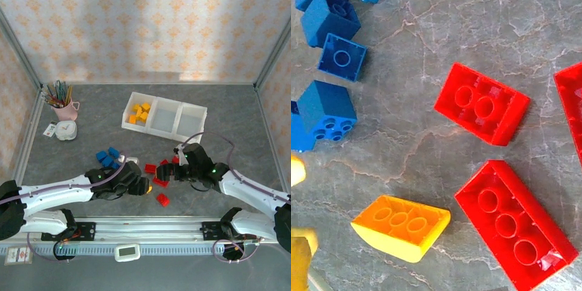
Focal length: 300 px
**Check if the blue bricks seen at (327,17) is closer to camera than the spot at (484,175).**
No.

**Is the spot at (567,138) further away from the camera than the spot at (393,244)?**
No.

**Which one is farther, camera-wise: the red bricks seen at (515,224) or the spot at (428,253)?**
The spot at (428,253).

